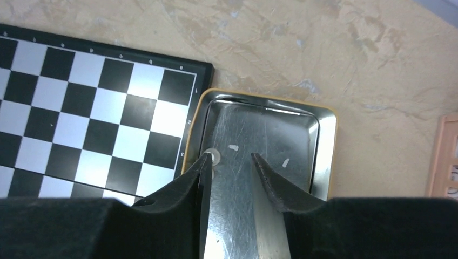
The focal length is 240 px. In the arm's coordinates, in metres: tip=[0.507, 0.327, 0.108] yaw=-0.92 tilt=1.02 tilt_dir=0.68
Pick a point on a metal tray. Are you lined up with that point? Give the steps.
Metal tray: pixel (245, 124)
Where the gripper would land if lowered straight down: (236, 158)
Gap right in the image ≈ 0.009 m
Gap up in the image ≈ 0.035 m
Image right, in the arm's axes = (cos(yaw), sin(yaw)) = (cos(-0.92), sin(-0.92)) = (0.606, -0.796)
Image up, in the arm's axes = (-sin(yaw), cos(yaw)) = (0.796, 0.606)
Move = gap right × image right + gap up × image up = 0.009 × (0.606, -0.796) + 0.035 × (0.796, 0.606) = (0.033, 0.014) m
Goal = tip + move = (0.507, 0.327) + (0.033, 0.014) = (0.540, 0.341) m
Length of the move = √(0.033² + 0.014²) = 0.036 m
Lined up (within 0.02 m)? 0.036 ≥ 0.02, so no
